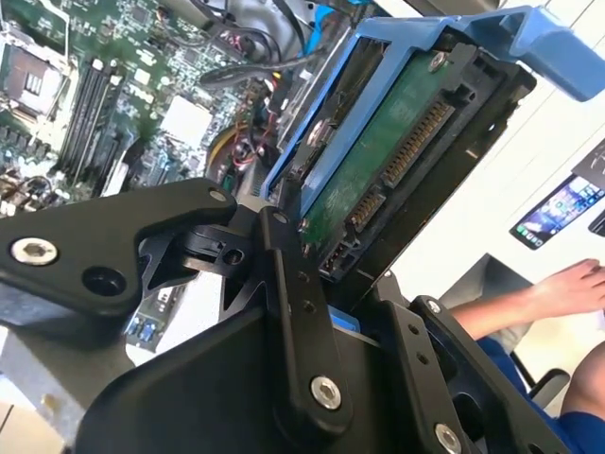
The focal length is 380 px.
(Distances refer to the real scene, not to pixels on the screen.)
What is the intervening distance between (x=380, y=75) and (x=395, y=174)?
0.041m

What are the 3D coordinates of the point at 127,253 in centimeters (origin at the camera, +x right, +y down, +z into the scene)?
(-3.5, 0.6, 7.4)

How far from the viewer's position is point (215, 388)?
0.212 ft

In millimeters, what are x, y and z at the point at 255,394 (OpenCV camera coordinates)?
(-8, 31, 67)

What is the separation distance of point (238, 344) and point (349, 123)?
0.089m

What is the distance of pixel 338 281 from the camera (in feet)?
0.388

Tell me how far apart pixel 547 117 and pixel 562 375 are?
107.7 cm

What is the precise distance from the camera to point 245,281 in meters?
0.113

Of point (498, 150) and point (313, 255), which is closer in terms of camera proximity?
point (313, 255)

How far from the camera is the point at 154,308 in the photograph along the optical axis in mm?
451

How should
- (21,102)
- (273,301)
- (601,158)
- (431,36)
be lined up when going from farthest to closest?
(601,158)
(21,102)
(431,36)
(273,301)

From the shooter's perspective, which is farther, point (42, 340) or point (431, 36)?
point (431, 36)

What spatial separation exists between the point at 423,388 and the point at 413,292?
57.4 cm

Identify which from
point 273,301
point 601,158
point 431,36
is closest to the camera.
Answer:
point 273,301

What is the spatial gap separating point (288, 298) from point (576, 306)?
0.941 metres

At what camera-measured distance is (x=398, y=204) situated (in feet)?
0.348

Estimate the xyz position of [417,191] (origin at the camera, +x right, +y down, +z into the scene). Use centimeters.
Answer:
(3.2, -0.9, 10.4)

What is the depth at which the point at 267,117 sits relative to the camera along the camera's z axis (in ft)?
1.274

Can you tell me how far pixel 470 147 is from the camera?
0.317 feet

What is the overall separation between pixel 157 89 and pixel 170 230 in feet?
1.251

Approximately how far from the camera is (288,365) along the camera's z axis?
67 mm

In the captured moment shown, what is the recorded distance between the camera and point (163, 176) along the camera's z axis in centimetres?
46.5
